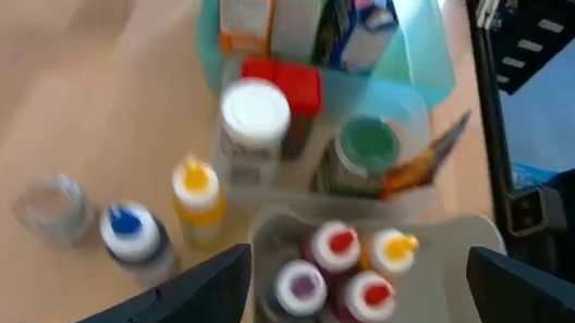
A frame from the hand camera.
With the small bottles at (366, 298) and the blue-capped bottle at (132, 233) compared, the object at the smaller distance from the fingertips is the small bottles.
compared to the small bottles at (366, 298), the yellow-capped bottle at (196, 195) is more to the left in this shot.
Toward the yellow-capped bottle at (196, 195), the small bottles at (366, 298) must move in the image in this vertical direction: up.
